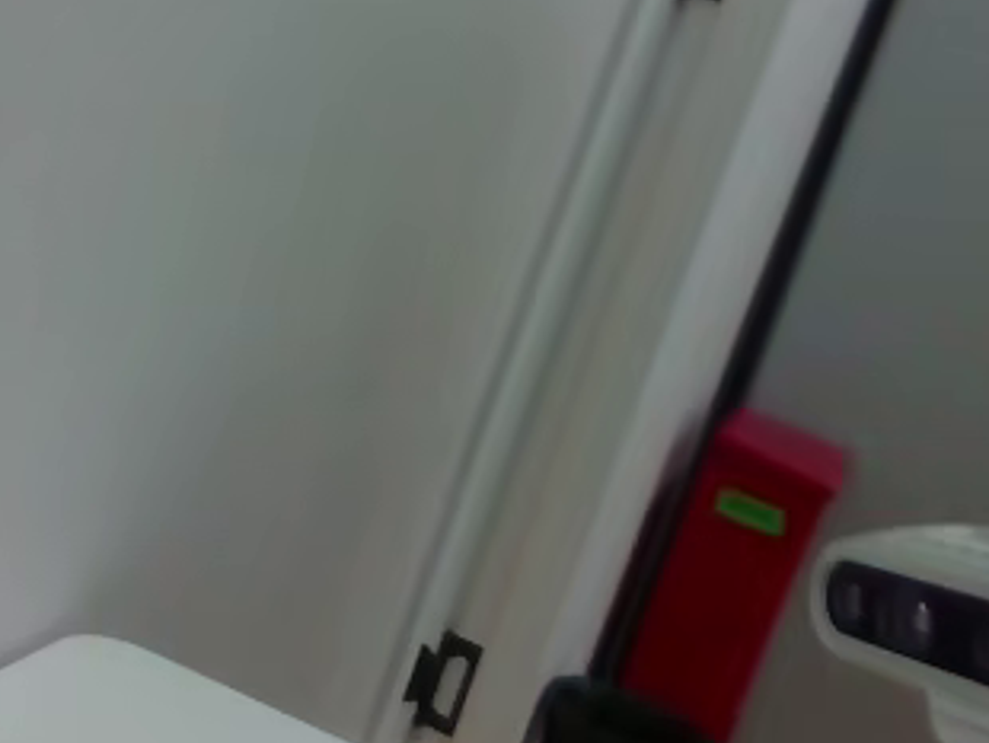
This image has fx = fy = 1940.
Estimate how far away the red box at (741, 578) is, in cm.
254.9
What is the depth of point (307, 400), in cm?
97.8
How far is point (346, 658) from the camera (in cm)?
125.0
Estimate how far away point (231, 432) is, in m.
0.89
